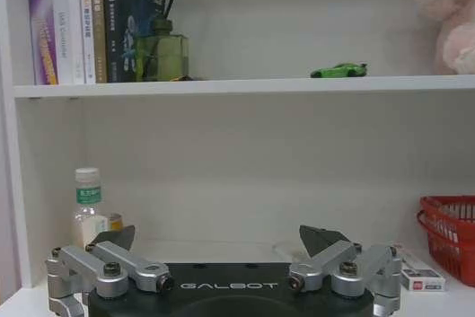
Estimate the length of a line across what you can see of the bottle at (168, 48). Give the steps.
Physical size ~ 9.5 cm
Edges: (136, 50), (188, 48)
Size in pixels = sqrt((188 - 136)**2 + (50 - 48)**2) = 52 px
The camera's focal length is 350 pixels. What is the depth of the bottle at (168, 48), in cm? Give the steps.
Distance = focal length * physical size / size in pixels = 350 * 9.5 / 52 = 63.9 cm
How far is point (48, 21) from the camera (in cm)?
59.9
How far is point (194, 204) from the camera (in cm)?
79.8
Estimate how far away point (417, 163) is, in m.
0.722
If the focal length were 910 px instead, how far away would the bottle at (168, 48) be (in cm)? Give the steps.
Distance = focal length * physical size / size in pixels = 910 * 9.5 / 52 = 166.2 cm
